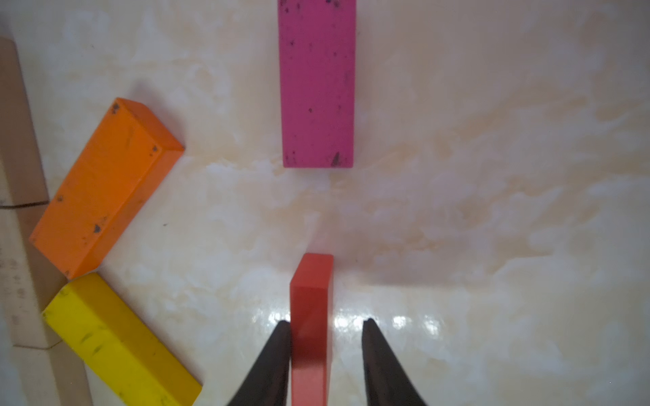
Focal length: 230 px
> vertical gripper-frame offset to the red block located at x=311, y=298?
0.8 inches up.
